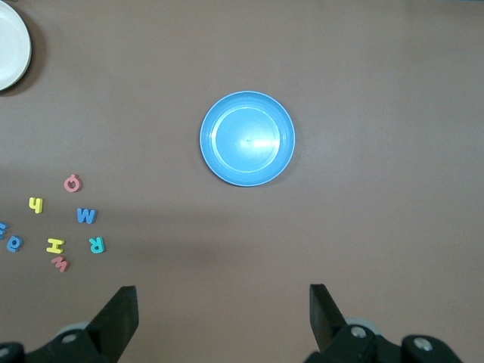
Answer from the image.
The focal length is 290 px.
Could you tell me whether the blue plate would fit into a gap 10 cm wide? -> No.
